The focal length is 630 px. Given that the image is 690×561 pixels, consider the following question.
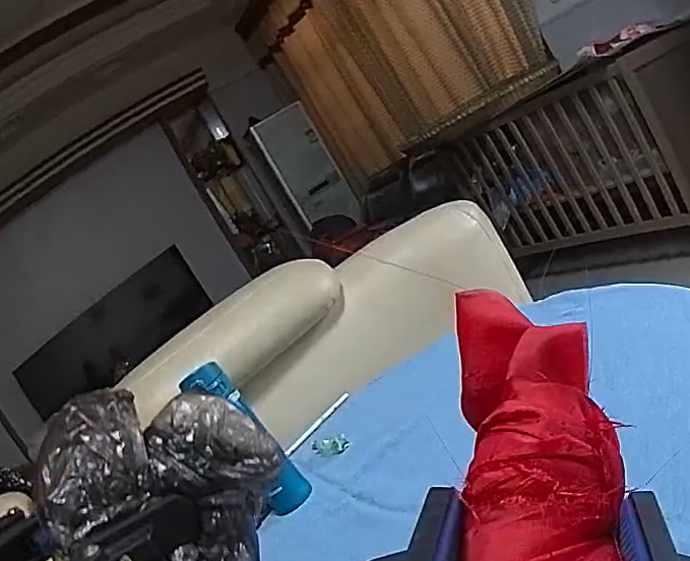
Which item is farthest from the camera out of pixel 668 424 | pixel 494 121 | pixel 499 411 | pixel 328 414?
pixel 494 121

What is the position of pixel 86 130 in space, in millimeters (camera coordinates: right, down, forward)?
(-2136, -1195, 4645)

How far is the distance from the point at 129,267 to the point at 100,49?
1.660m

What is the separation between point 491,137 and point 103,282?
3229 mm

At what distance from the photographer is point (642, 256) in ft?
7.681

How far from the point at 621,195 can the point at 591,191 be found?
0.142m

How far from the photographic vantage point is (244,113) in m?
5.142

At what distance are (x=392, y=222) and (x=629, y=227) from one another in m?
2.263

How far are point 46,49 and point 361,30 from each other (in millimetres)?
2255

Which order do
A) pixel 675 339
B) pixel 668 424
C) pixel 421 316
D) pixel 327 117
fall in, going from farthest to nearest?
pixel 327 117, pixel 421 316, pixel 675 339, pixel 668 424

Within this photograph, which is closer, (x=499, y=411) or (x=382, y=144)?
(x=499, y=411)

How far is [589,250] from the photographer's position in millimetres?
2627

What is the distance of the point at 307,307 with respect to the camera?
3.693 feet

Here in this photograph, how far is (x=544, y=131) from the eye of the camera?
2.378 meters

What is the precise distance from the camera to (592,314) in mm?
776

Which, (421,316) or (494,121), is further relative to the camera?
(494,121)

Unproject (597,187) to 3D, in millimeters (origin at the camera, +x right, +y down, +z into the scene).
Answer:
(981, -384, 2322)

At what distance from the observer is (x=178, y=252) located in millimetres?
4820

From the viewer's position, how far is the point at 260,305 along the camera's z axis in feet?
3.645

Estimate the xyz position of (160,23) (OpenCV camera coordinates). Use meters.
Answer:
(-1.538, -1.946, 4.431)

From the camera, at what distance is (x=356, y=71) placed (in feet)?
13.950

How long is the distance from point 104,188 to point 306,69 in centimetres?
181.6

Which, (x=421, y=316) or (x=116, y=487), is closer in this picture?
(x=116, y=487)
